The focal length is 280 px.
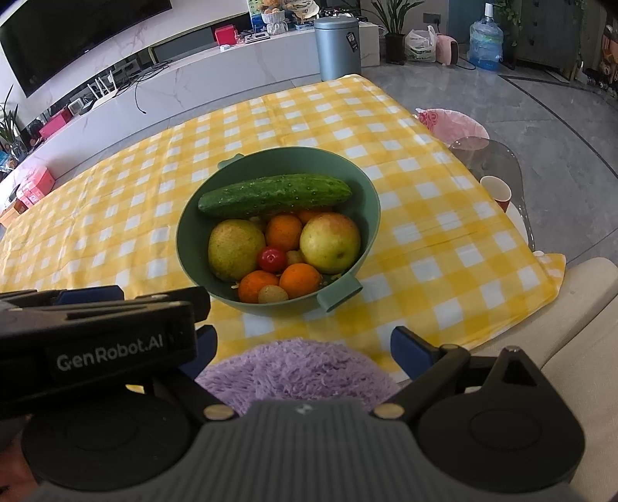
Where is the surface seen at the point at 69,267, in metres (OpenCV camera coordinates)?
(-0.395, 0.012, 0.369)

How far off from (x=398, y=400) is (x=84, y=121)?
6.765 feet

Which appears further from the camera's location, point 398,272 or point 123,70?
point 123,70

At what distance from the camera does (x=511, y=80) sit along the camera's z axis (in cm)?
139.6

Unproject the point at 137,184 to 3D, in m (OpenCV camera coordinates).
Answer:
(-0.309, -0.140, 0.462)

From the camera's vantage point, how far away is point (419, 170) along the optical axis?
1.218 feet

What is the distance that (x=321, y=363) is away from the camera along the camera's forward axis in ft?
0.591

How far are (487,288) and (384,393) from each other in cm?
18.0

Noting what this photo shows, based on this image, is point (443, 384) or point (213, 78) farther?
point (213, 78)

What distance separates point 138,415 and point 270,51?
178.4cm

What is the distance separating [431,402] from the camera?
6.2 centimetres

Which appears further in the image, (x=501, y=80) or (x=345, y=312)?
(x=501, y=80)

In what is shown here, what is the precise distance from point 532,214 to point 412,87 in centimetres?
101.9

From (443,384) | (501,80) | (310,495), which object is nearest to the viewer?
(310,495)

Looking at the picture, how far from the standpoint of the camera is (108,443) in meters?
0.039

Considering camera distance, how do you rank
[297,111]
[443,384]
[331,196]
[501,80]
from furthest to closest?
[501,80] > [297,111] > [331,196] > [443,384]

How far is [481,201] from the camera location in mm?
328

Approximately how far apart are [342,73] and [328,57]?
118 millimetres

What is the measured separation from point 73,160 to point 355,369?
2181 mm

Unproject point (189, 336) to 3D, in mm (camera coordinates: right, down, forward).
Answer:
(-39, 26, 91)

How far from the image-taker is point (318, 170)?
313 millimetres

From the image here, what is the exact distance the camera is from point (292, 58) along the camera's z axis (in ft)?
4.590

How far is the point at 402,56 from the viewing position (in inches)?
59.11
